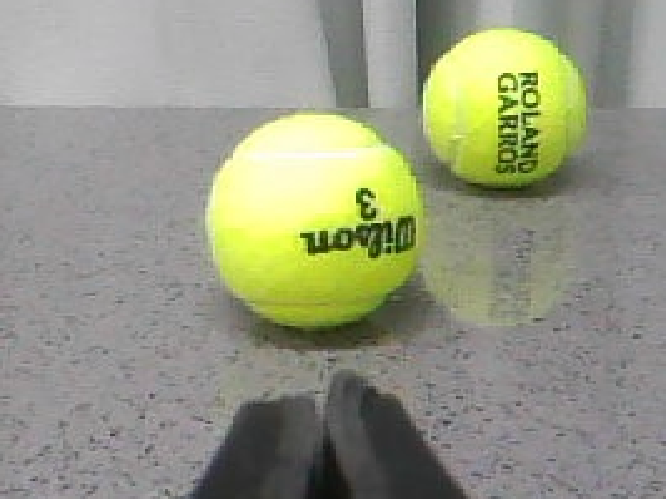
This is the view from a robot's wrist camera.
What is the depth value of the point at (451, 302)? Give it in cm. A rough figure will do. Digits only.
42
The point at (321, 287) closer than 20 centimetres to the lens?
nope
I want to know how far the point at (86, 349) is from the camera. Give it in cm. A rough figure will do. Digits only.
39
Along the viewing direction, how far away is the point at (612, 435)? Give it in cm. A rough figure will do. Digits only.
33
the depth at the point at (657, 314)? Give it in cm. A rough figure will do. Digits only.
41
